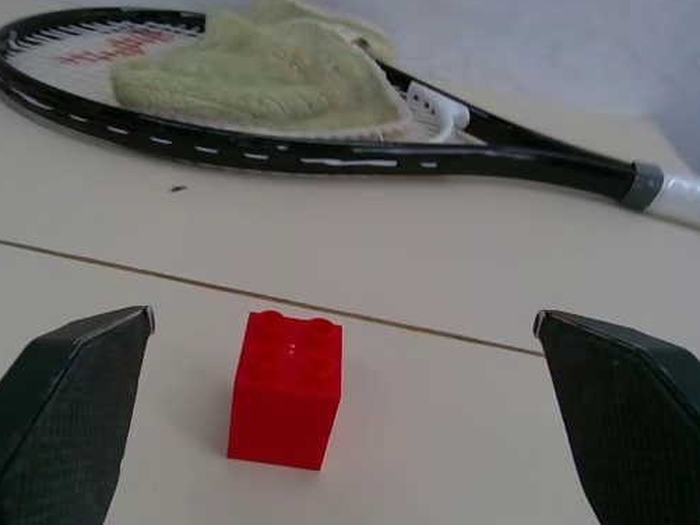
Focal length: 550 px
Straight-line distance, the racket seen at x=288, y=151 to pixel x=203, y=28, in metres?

Close to 0.228 metres.

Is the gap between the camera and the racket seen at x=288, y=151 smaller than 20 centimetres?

no

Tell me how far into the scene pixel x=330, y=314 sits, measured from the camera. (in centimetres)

It's 22.7 centimetres away.

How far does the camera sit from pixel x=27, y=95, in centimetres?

Estimated at 31.2 centimetres.

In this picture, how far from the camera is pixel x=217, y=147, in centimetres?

It's about 30.1 centimetres away.

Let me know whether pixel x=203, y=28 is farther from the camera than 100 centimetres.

no

